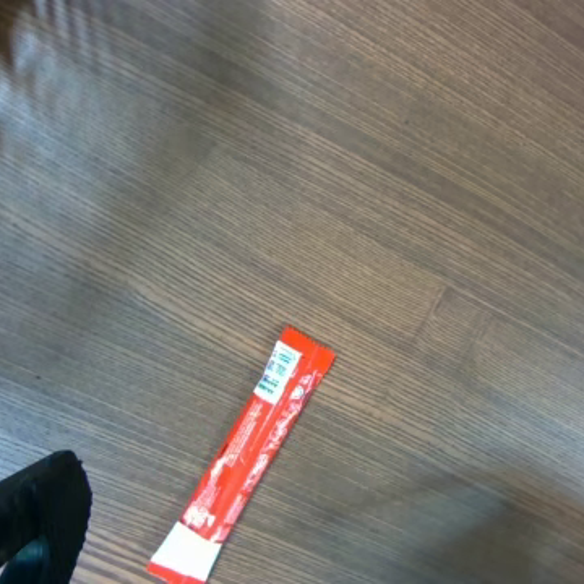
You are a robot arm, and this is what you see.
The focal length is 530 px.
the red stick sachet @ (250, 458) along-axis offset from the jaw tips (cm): 16.2
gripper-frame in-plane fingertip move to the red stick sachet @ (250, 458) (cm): left 5.8, down 14.9
